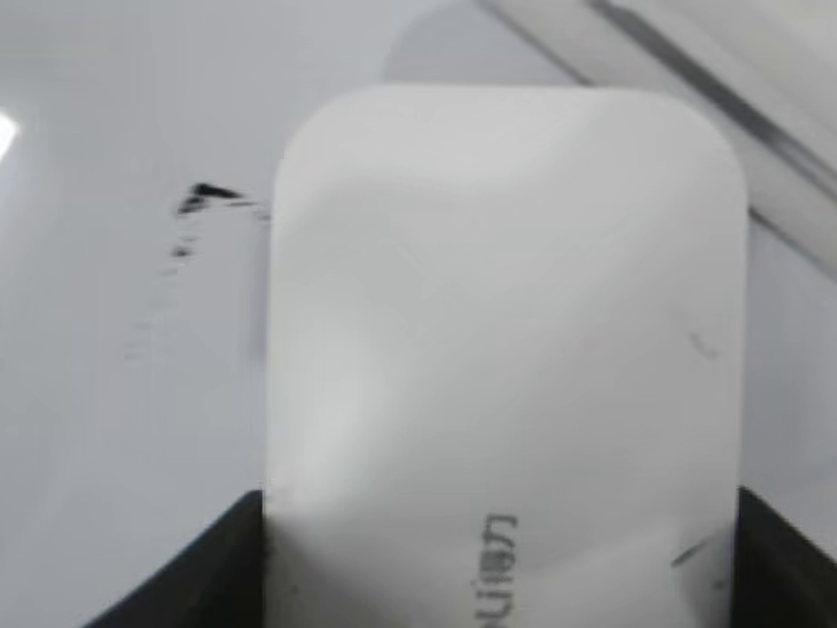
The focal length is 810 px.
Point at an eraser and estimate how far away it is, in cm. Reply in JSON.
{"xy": [497, 301], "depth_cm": 10.1}
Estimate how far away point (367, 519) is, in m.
0.10
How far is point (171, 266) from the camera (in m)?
0.14
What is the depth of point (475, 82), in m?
0.14
